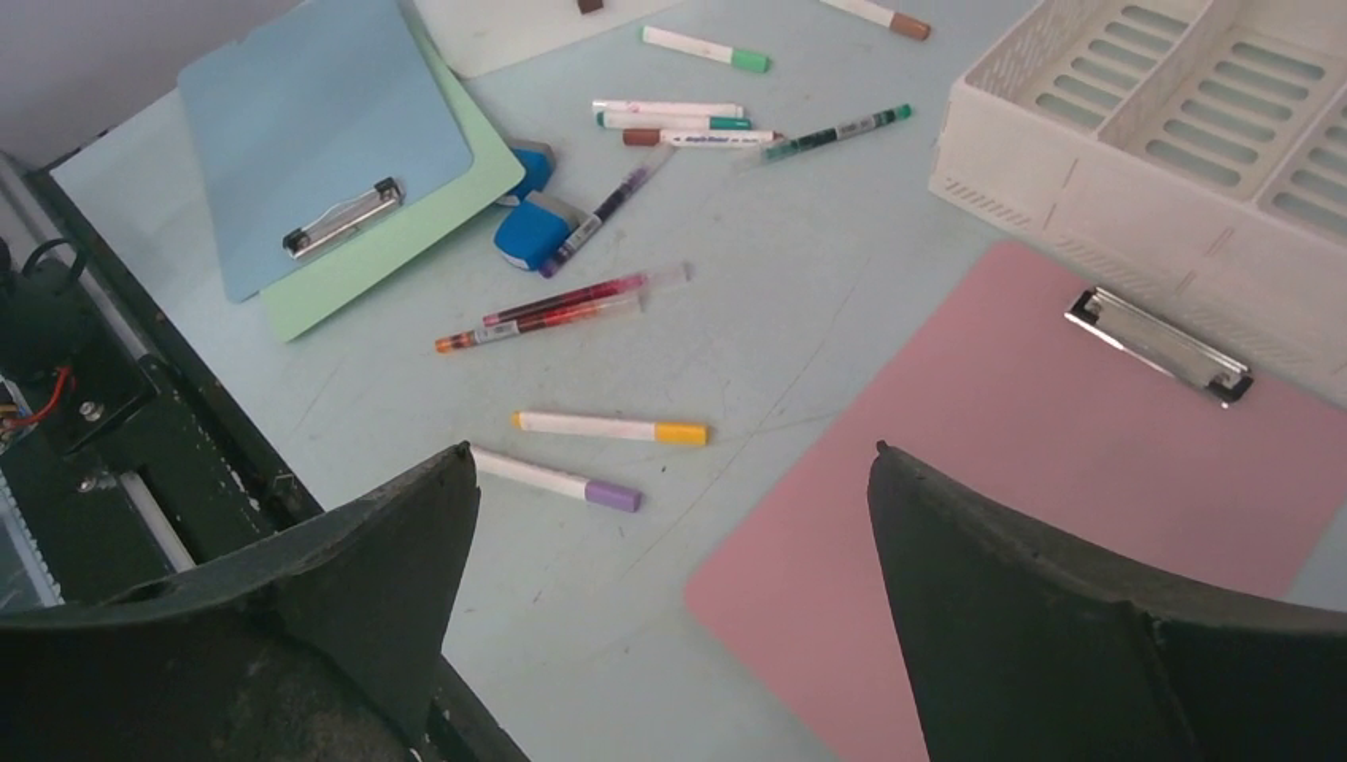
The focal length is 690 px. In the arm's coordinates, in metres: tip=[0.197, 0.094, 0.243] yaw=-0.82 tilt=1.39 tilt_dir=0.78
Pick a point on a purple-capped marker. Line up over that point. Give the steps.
Purple-capped marker: at (591, 491)
Going straight down, the gripper lands at: (744, 629)
Offset right in the picture ~ -0.084 m
Offset up in the picture ~ 0.077 m
Picture right, in the arm's axes = (cos(yaw), sin(yaw)) = (cos(-0.82), sin(-0.82)) = (0.682, -0.731)
Picture up, in the arm's axes = (-sin(yaw), cos(yaw)) = (0.731, 0.682)
Move = offset right * picture right + offset up * picture up = -0.084 * (0.682, -0.731) + 0.077 * (0.731, 0.682) = (-0.001, 0.114) m
New position = tip + move = (0.197, 0.094) + (-0.001, 0.114) = (0.196, 0.208) m
Length of the move = sqrt((-0.001)**2 + 0.114**2) = 0.114 m
Already lined up (within 0.02 m)? 0.114 >= 0.02, so no
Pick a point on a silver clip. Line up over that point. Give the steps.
Silver clip: at (1181, 356)
Going straight down, the gripper lands at: (744, 629)
Offset right in the picture ~ 0.255 m
Offset up in the picture ~ 0.141 m
Picture right, in the arm's axes = (cos(yaw), sin(yaw)) = (cos(-0.82), sin(-0.82)) = (0.682, -0.731)
Picture up, in the arm's axes = (-sin(yaw), cos(yaw)) = (0.731, 0.682)
Move = offset right * picture right + offset up * picture up = 0.255 * (0.682, -0.731) + 0.141 * (0.731, 0.682) = (0.277, -0.090) m
New position = tip + move = (0.197, 0.094) + (0.277, -0.090) = (0.474, 0.004) m
Length of the move = sqrt(0.277**2 + (-0.090)**2) = 0.291 m
Already lined up (within 0.02 m)? 0.291 >= 0.02, so no
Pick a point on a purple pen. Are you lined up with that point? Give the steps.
Purple pen: at (666, 150)
Going straight down, the gripper lands at: (744, 629)
Offset right in the picture ~ -0.044 m
Offset up in the picture ~ 0.350 m
Picture right, in the arm's axes = (cos(yaw), sin(yaw)) = (cos(-0.82), sin(-0.82)) = (0.682, -0.731)
Picture up, in the arm's axes = (-sin(yaw), cos(yaw)) = (0.731, 0.682)
Move = offset right * picture right + offset up * picture up = -0.044 * (0.682, -0.731) + 0.350 * (0.731, 0.682) = (0.226, 0.271) m
New position = tip + move = (0.197, 0.094) + (0.226, 0.271) = (0.423, 0.365) m
Length of the move = sqrt(0.226**2 + 0.271**2) = 0.353 m
Lined up (within 0.02 m)? 0.353 >= 0.02, so no
